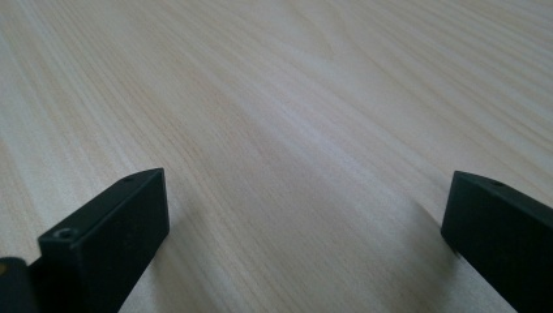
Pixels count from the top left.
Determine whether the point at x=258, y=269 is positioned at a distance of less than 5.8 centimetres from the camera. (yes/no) No.
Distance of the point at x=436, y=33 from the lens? Measured from the camera, the point at x=436, y=33 is 14.0 centimetres away.
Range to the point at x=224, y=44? The photo places the point at x=224, y=44 at a depth of 13.6 centimetres.
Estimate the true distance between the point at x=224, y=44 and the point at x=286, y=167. Between the point at x=224, y=44 and the point at x=286, y=167, the distance is 7.1 centimetres.
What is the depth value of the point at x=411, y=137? Judging by eye, the point at x=411, y=137 is 11.2 centimetres from the camera.
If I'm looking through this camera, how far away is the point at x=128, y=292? Judging by eye, the point at x=128, y=292 is 6.4 centimetres from the camera.
